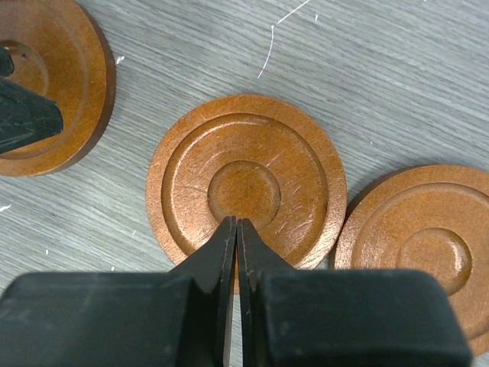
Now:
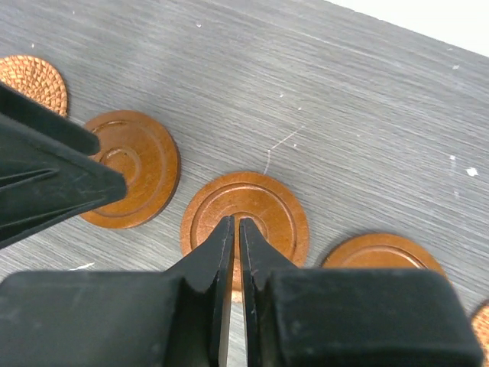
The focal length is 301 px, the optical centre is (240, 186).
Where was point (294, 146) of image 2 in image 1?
[314, 18]
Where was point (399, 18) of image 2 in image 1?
out of view
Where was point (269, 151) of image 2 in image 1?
[272, 28]
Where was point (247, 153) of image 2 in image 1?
[236, 31]
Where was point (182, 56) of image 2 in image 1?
out of view
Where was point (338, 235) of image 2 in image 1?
[375, 167]
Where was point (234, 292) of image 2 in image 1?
hidden
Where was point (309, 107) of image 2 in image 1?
out of view
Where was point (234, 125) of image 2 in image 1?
out of view
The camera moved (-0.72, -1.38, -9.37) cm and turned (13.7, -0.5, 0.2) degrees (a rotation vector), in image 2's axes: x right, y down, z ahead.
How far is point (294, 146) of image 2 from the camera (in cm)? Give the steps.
Same point in image 1: (314, 18)
Lens distortion: small
Without the rotation = (314, 18) rotated by (-13.7, 0.5, -0.2) degrees = (309, 102)
Shift in y = 102 - 146 = -44 px
Pixels from centre = 102 - 186 = -84 px
Depth = (focal length · move down - pixels from centre · move ahead) / shift = (301 · (-1.38) - (-84) · (-9.37)) / (-44) = (-415.38 - 787.08) / (-44) = -1202.46 / (-44) = 27.3 cm
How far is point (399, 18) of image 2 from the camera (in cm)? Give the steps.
Same point in image 1: out of view, so can't triangulate
Depth by eye ≈ 27.5 cm
